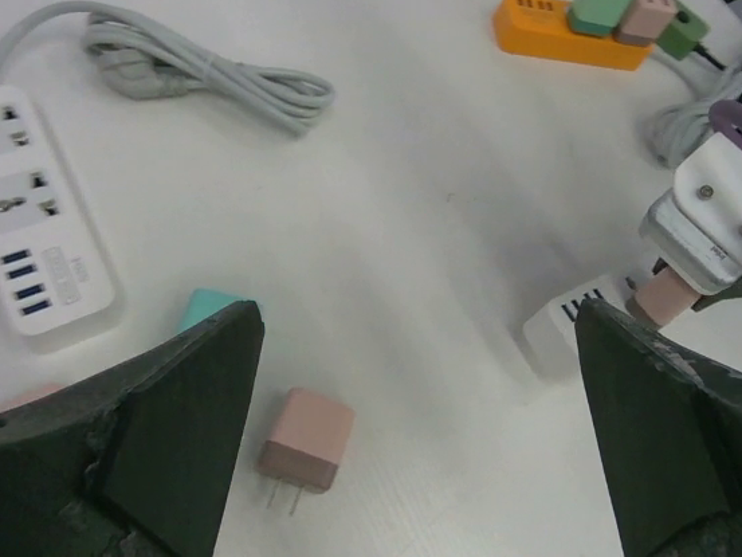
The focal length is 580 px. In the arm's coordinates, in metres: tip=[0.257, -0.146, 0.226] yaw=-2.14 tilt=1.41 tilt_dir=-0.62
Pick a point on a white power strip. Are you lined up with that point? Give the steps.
White power strip: at (42, 258)
Going straight down, the gripper lands at: (321, 442)
Error right in the picture ≈ -0.156 m
Error up in the picture ≈ 0.084 m
Picture right, in the arm's axes = (cos(yaw), sin(yaw)) = (cos(-2.14), sin(-2.14)) = (-0.539, -0.842)
Picture up, in the arm's axes = (-sin(yaw), cos(yaw)) = (0.842, -0.539)
Move = error right * picture right + error up * picture up = -0.156 * (-0.539, -0.842) + 0.084 * (0.842, -0.539) = (0.155, 0.086) m
Goal = tip + move = (0.257, -0.146) + (0.155, 0.086) = (0.412, -0.060) m
Length of the move = sqrt(0.155^2 + 0.086^2) = 0.177 m
Lined up (within 0.02 m)? 0.177 >= 0.02, so no
